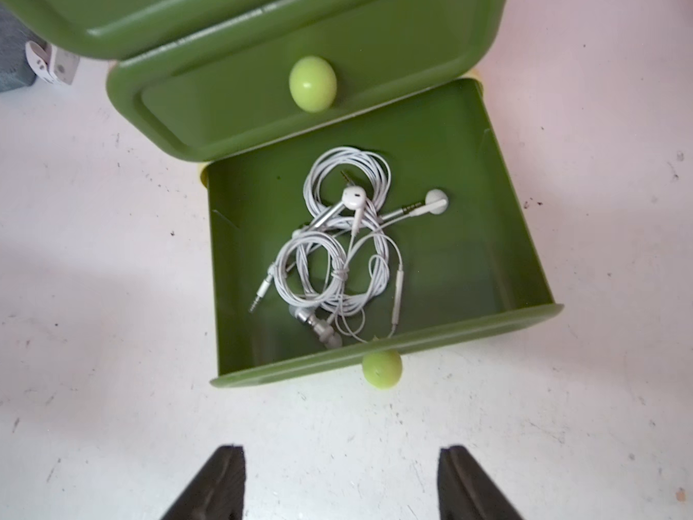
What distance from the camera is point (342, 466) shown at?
0.748ft

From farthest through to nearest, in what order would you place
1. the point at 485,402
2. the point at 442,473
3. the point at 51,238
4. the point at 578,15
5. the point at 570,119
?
1. the point at 51,238
2. the point at 578,15
3. the point at 570,119
4. the point at 485,402
5. the point at 442,473

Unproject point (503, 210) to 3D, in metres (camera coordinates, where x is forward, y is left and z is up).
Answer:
(0.227, -0.103, 0.030)

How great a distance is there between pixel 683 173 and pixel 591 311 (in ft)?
0.38

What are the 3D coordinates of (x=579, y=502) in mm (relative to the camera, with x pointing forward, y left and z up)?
(197, -135, -131)

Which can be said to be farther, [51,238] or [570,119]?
[51,238]

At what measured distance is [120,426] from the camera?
0.27 metres

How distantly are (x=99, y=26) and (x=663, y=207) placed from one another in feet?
1.11

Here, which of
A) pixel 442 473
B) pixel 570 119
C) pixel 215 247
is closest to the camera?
pixel 442 473

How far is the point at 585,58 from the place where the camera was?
283 mm

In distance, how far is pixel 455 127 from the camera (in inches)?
10.70

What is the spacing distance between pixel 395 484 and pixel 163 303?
22.6cm

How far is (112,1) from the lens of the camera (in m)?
0.14

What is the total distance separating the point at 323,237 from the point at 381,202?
5.5cm

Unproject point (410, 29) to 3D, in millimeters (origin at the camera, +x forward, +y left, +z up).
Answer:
(172, -32, 105)

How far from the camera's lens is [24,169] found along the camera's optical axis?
38.4 centimetres

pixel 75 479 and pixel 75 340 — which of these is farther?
pixel 75 340

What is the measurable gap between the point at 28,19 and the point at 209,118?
0.08 metres

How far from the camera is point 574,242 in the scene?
0.24m

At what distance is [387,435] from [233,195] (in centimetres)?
20.5

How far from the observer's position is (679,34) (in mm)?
272

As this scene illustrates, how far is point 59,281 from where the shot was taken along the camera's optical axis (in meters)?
0.33

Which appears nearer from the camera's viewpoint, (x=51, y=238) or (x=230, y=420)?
(x=230, y=420)
